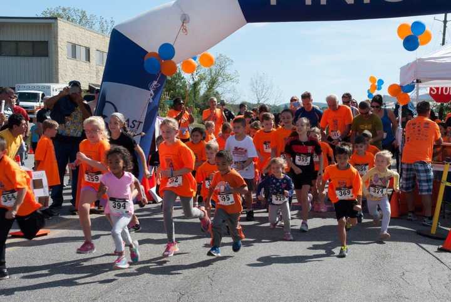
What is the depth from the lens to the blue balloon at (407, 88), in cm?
1175.8
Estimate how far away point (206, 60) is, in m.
10.727
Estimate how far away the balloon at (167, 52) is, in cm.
853.9
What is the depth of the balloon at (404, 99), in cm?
1153.9
